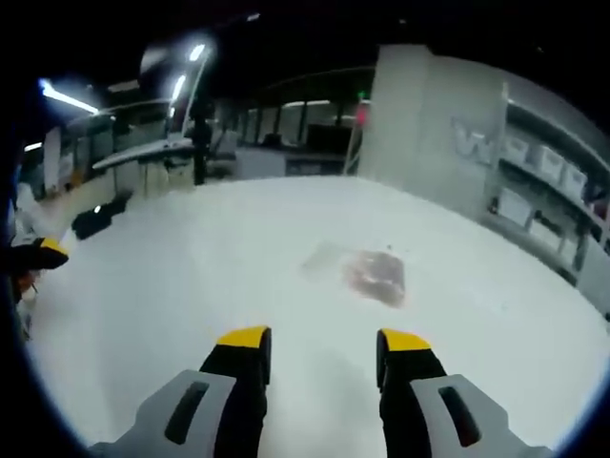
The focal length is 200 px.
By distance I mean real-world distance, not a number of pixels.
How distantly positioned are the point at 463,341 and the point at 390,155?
2.561 m

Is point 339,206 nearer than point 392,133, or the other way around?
point 339,206

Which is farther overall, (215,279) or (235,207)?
(235,207)

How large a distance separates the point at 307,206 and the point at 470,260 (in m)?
0.384

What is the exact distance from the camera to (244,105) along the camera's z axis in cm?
349.2

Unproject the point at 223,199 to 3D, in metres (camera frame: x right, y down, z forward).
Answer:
(-0.217, -0.086, 0.418)

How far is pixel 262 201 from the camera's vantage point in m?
0.439

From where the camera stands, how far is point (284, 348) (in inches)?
5.65

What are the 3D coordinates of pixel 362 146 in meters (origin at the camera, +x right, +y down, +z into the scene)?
(0.595, -1.231, 2.489)

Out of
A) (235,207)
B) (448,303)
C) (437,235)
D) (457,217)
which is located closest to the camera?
(448,303)

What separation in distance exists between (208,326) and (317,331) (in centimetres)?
9.7

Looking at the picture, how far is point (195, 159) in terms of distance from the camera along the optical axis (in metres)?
0.536

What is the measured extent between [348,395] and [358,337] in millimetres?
59

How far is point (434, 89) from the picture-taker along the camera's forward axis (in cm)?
174.1

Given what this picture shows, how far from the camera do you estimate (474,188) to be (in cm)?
185.8

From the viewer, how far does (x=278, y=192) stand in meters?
0.523

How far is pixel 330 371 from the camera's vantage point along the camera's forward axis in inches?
5.13

